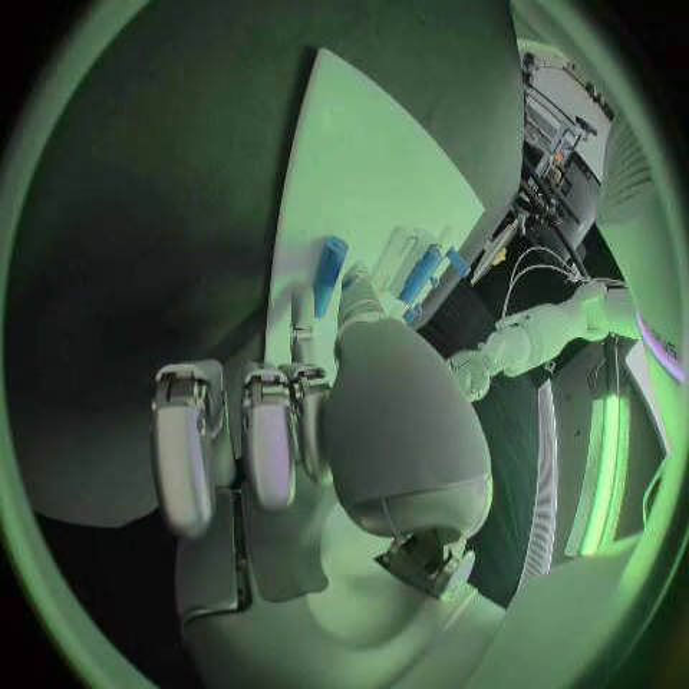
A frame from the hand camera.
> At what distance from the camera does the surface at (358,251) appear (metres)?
The camera is 0.146 metres from the surface at (358,251).
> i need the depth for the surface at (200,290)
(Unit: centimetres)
It's about 8.2 centimetres away.
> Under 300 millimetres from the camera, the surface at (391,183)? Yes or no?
yes
